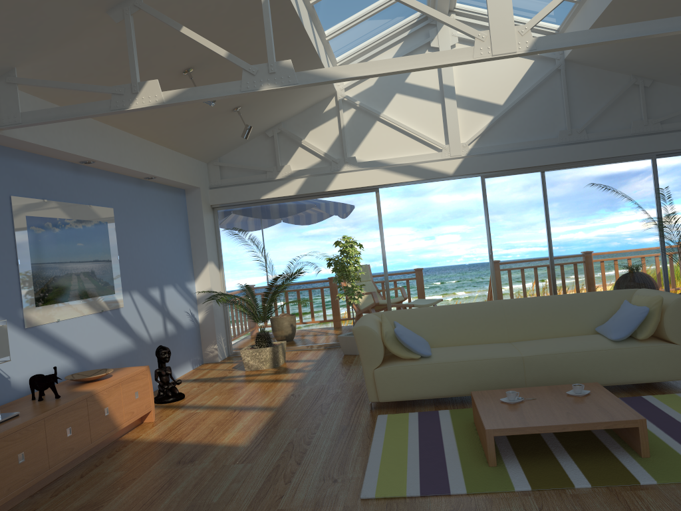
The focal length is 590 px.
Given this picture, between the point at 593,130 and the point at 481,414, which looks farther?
the point at 593,130

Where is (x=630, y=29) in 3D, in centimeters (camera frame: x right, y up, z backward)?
(164, 127, -332)

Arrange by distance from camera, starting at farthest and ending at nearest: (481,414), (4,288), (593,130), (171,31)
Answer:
(593,130) → (171,31) → (4,288) → (481,414)

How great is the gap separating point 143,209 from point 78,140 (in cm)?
154

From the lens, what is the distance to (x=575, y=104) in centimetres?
719

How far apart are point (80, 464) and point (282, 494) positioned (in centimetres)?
166

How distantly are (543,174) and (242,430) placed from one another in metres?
4.90

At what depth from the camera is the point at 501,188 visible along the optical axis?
23.9 ft

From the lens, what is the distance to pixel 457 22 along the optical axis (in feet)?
11.3

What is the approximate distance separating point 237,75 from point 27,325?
2.89m

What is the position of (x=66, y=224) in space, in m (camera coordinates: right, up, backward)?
(-2.22, 0.25, -4.78)

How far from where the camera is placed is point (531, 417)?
10.5ft

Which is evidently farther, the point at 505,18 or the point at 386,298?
the point at 386,298

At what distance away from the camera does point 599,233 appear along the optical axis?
7.16 metres

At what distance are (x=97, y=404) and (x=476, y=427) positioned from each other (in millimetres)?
2522

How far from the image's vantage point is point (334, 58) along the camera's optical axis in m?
7.24

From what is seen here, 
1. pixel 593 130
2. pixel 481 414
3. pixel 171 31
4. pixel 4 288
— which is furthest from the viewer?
pixel 593 130

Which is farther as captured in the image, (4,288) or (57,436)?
(4,288)

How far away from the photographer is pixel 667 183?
710cm

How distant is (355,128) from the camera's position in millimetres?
7533

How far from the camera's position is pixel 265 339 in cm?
668

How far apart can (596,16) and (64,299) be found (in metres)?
5.60

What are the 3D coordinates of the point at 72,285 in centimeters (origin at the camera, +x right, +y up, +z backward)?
(-217, -24, -478)
